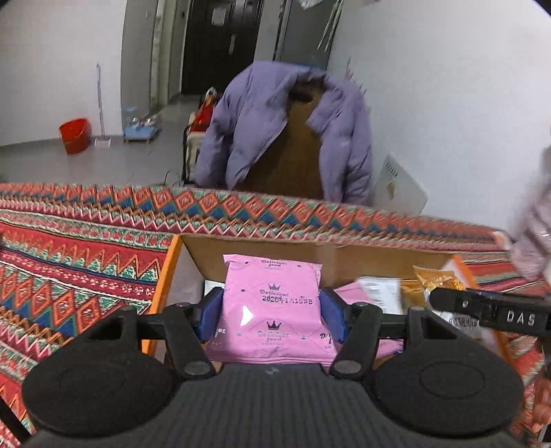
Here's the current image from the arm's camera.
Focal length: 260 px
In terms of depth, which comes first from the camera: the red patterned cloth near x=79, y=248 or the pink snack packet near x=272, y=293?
the pink snack packet

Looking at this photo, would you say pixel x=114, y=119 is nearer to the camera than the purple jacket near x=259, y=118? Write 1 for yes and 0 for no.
0

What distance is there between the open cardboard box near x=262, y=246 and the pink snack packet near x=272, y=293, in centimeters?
10.2 centimeters

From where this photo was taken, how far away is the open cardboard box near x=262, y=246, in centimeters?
23.9 centimeters

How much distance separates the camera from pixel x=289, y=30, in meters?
2.001 meters

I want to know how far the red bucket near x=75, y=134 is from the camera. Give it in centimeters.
180.6 centimeters

